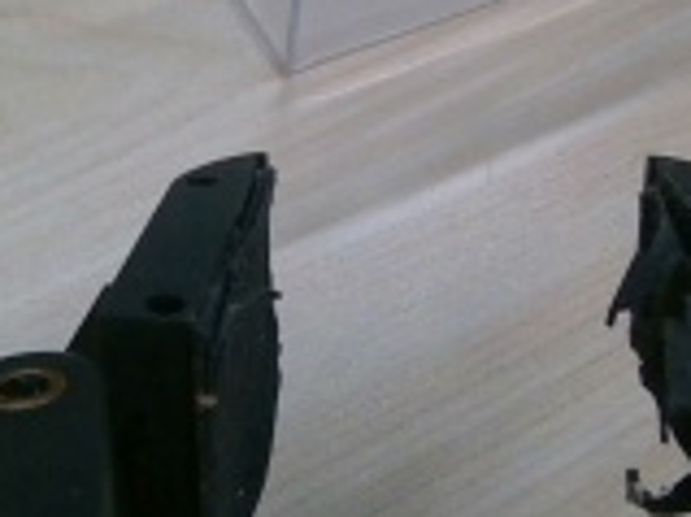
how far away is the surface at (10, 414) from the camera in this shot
7.0 centimetres
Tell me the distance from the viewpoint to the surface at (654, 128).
19.0 centimetres
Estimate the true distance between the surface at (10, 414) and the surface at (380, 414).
9.0 centimetres
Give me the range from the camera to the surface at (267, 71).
18.5 centimetres
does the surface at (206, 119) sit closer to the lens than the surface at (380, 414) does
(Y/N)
N
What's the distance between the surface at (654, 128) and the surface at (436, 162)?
4.8 centimetres
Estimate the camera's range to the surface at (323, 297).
16.2 centimetres
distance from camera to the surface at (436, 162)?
17.9 centimetres
